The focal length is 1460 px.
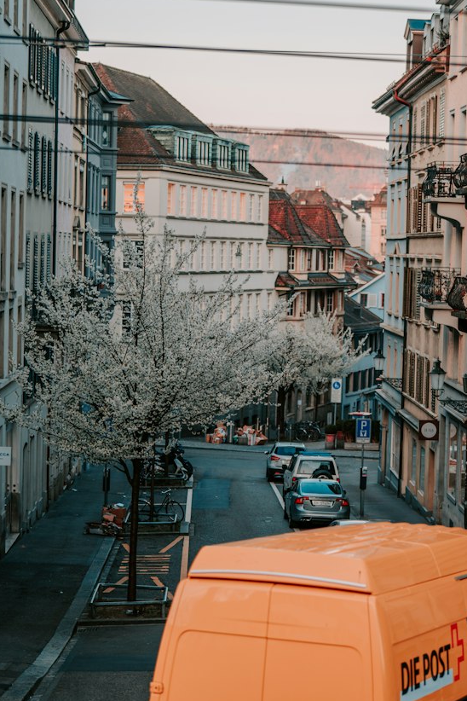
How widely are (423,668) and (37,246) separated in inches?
1410

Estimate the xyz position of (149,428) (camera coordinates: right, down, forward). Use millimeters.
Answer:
(-1554, 1446, 27139)

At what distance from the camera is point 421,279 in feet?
165

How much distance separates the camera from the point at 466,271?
148ft

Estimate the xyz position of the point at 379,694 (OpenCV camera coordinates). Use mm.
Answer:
(945, 2225, 9409)

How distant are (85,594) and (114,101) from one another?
4416cm

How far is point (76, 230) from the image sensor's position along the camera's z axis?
5835 cm

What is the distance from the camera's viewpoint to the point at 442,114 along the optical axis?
5100 centimetres

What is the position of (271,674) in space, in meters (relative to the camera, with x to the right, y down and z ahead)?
(0.25, 2.15, 9.66)

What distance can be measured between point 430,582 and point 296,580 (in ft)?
4.67

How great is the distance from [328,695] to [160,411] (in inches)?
698

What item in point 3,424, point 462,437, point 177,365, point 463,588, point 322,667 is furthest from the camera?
point 462,437

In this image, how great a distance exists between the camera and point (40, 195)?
45.2m

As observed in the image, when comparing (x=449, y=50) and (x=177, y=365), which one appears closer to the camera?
(x=177, y=365)

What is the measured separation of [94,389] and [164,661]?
18613 millimetres

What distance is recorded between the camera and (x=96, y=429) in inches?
1106

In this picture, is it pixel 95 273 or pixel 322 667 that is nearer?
pixel 322 667

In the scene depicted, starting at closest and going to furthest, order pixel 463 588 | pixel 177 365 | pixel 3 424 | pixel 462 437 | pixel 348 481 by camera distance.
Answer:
pixel 463 588
pixel 177 365
pixel 3 424
pixel 462 437
pixel 348 481

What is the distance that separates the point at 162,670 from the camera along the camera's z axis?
998 centimetres

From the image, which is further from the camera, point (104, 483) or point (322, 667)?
point (104, 483)

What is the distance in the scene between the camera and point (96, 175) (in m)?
66.3

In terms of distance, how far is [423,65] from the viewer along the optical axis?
47.8 metres

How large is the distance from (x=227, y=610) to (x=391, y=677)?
3.95 ft
